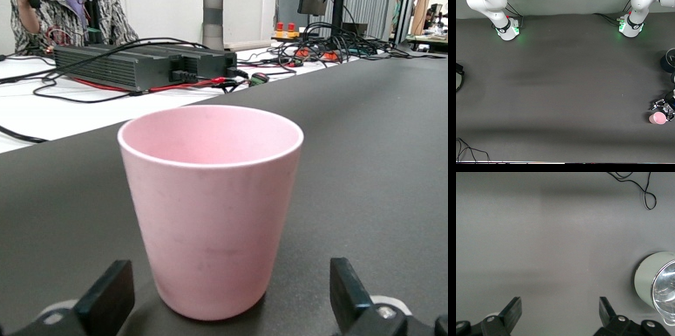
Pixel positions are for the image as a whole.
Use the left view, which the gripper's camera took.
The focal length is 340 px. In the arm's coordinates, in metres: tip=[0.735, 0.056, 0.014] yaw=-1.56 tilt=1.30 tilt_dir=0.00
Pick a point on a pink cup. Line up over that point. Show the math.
Pink cup: pixel (209, 203)
Where the gripper would land: (233, 293)
Offset right in the image: about -0.006 m
Offset up in the image: about -0.030 m (measured in the arm's xy plane; from this camera angle, the point appears above the landing spot)
Image right, in the arm's axes = (cos(yaw), sin(yaw)) = (cos(-1.56), sin(-1.56)) = (0.011, -1.000)
Image up, in the arm's axes = (-sin(yaw), cos(yaw)) = (1.000, 0.011)
Move = offset right * image right + offset up * image up = -0.006 * (0.011, -1.000) + (-0.030) * (1.000, 0.011) = (-0.030, 0.006) m
Target = tip + move = (0.735, 0.056) + (-0.030, 0.006) = (0.705, 0.062) m
Length of the move = sqrt((-0.030)^2 + 0.006^2) = 0.031 m
Lined up before the move (within 0.02 m)? 0.031 >= 0.02, so no
